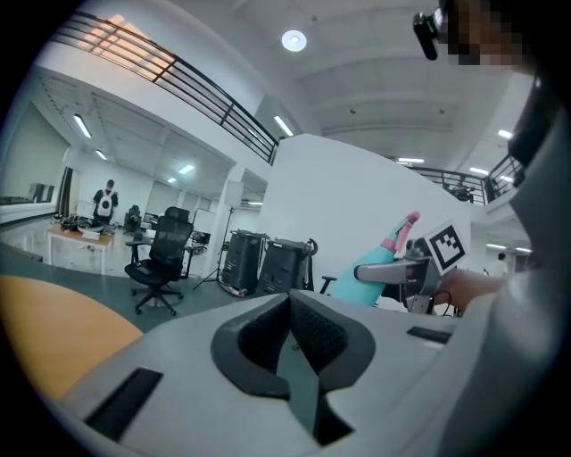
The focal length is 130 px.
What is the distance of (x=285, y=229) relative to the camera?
2.677m

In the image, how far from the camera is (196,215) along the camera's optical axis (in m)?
4.516

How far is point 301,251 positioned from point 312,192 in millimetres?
1350

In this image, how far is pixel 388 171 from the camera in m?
1.909

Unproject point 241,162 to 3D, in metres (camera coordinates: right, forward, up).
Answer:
(-0.920, 2.476, 1.273)

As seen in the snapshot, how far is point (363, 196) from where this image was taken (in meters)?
2.064

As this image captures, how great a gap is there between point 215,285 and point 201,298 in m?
0.505

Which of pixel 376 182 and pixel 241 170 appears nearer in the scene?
pixel 376 182

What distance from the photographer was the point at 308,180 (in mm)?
2641

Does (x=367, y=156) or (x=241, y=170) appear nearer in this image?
(x=367, y=156)

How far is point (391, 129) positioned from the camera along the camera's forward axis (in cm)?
356.9

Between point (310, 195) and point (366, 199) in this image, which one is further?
point (310, 195)

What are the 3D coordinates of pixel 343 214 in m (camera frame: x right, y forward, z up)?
(0.941, 2.183, 0.200)

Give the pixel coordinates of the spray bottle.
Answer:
[359,289]

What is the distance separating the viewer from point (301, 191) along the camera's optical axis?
2.671 meters

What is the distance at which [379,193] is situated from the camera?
1.945 meters

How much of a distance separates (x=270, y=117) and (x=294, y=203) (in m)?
4.140

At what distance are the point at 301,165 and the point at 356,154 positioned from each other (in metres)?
1.163
